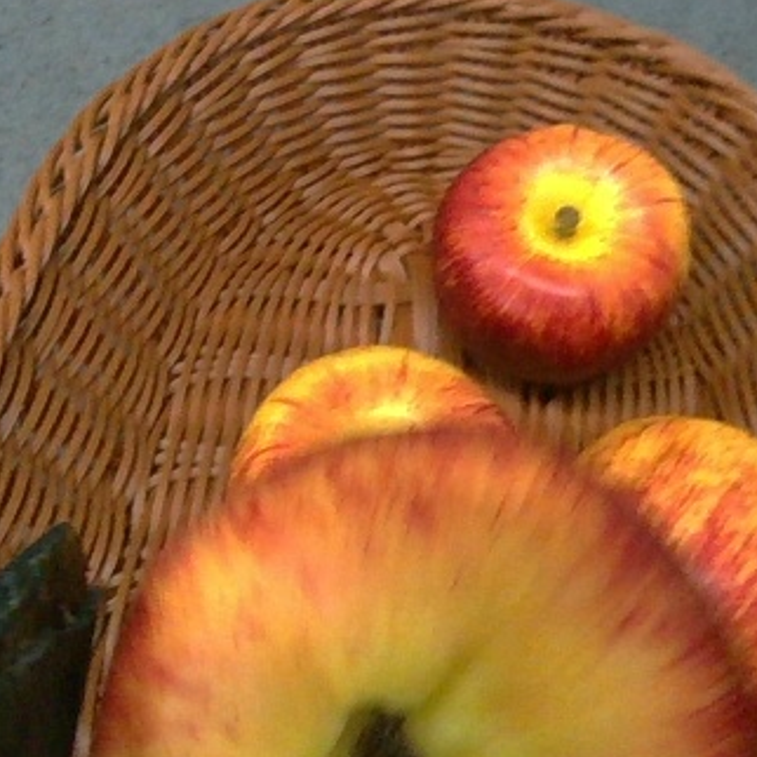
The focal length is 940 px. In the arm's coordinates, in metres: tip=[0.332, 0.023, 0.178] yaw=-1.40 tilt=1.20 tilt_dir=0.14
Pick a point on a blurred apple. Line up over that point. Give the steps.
Blurred apple: pixel (421, 727)
Going straight down, the gripper lands at: (432, 538)
Offset right in the picture ≈ -0.003 m
Offset up in the picture ≈ -0.023 m
Picture right, in the arm's axes = (cos(yaw), sin(yaw)) = (cos(-1.40), sin(-1.40)) = (0.170, -0.985)
Picture up, in the arm's axes = (-sin(yaw), cos(yaw)) = (0.985, 0.170)
Move = offset right · picture right + offset up · picture up = -0.003 · (0.170, -0.985) + (-0.023) · (0.985, 0.170) = (-0.023, -0.001) m
Goal = tip + move = (0.332, 0.023) + (-0.023, -0.001) = (0.309, 0.022) m
Length of the move = √((-0.023)² + (-0.001)²) = 0.023 m
Lined up before the move (within 0.02 m)? 0.023 ≥ 0.02, so no
